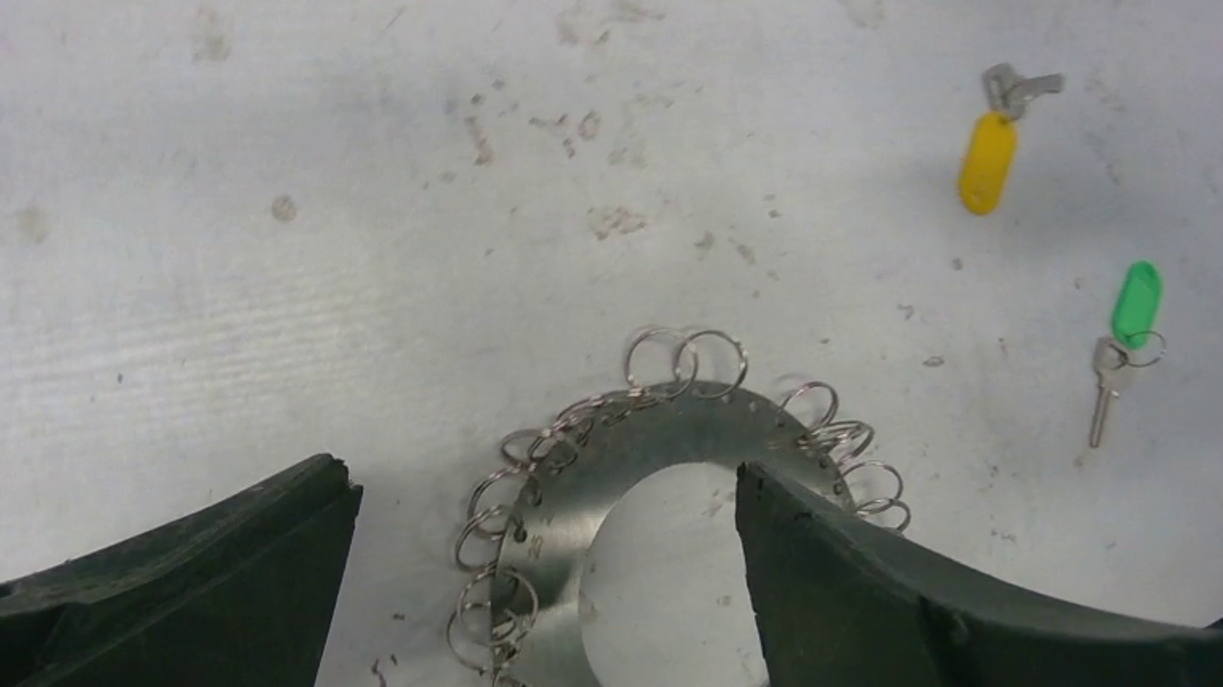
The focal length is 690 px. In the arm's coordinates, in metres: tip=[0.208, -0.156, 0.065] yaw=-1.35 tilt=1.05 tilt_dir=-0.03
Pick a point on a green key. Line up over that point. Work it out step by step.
Green key: pixel (1139, 299)
Spot straight below the gripper: (469, 469)
Offset right in the image ≈ 0.324 m
Offset up in the image ≈ 0.082 m
Image right, in the arm's axes = (cos(yaw), sin(yaw)) = (cos(-1.35), sin(-1.35)) = (0.219, -0.976)
Image up, in the arm's axes = (-sin(yaw), cos(yaw)) = (0.976, 0.219)
Move = offset right × image right + offset up × image up = 0.324 × (0.219, -0.976) + 0.082 × (0.976, 0.219) = (0.151, -0.298) m
Goal = tip + move = (0.208, -0.156) + (0.151, -0.298) = (0.359, -0.454) m
Length of the move = √(0.151² + (-0.298)²) = 0.334 m
Lined up before moving (within 0.02 m)? 0.334 ≥ 0.02, so no
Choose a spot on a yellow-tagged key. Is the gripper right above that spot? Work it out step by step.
Yellow-tagged key: pixel (993, 144)
Spot straight below the gripper: (469, 469)
Offset right in the image ≈ 0.227 m
Offset up in the image ≈ 0.141 m
Image right, in the arm's axes = (cos(yaw), sin(yaw)) = (cos(-1.35), sin(-1.35)) = (0.219, -0.976)
Image up, in the arm's axes = (-sin(yaw), cos(yaw)) = (0.976, 0.219)
Move = offset right × image right + offset up × image up = 0.227 × (0.219, -0.976) + 0.141 × (0.976, 0.219) = (0.187, -0.191) m
Goal = tip + move = (0.208, -0.156) + (0.187, -0.191) = (0.395, -0.347) m
Length of the move = √(0.187² + (-0.191)²) = 0.267 m
Lined up (within 0.02 m)? 0.267 ≥ 0.02, so no
